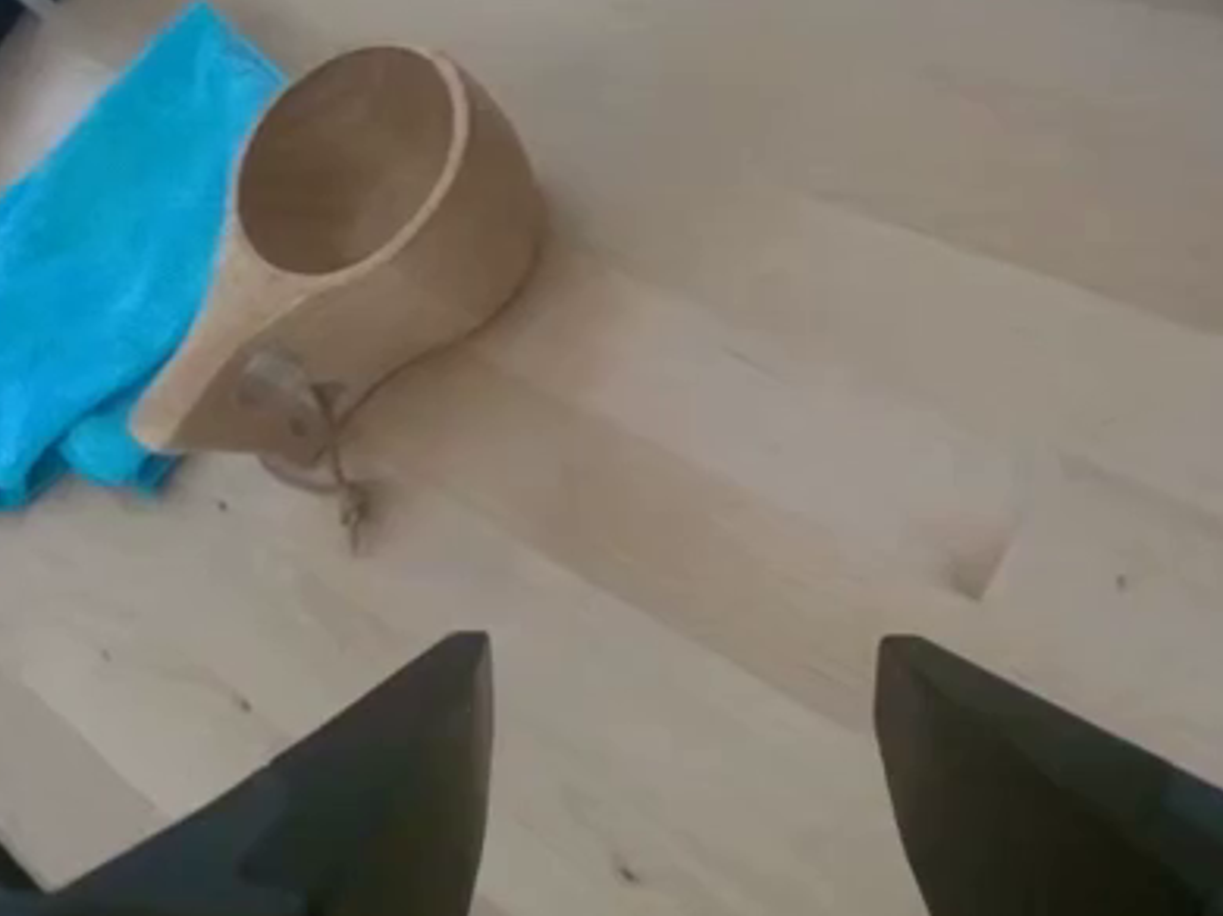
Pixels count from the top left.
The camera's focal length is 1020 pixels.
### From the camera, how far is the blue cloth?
43.9 cm.

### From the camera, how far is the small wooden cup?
31.4 cm.

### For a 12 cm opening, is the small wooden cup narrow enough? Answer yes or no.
Yes.

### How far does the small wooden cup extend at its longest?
14.2 cm.

